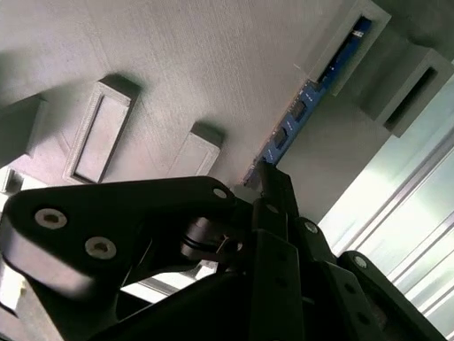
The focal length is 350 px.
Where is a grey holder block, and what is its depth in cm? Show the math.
Pixel: (115, 95)
Endpoints: (82, 123), (118, 138)
Span in pixels = √((118 − 82)² + (138 − 123)²) = 39 px
True span ≈ 1.8 cm
Depth = focal length × true span / span in pixels = 350 × 1.8 / 39 = 16.2 cm
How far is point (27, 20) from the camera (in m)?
0.15
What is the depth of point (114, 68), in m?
0.16
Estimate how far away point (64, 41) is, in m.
0.16
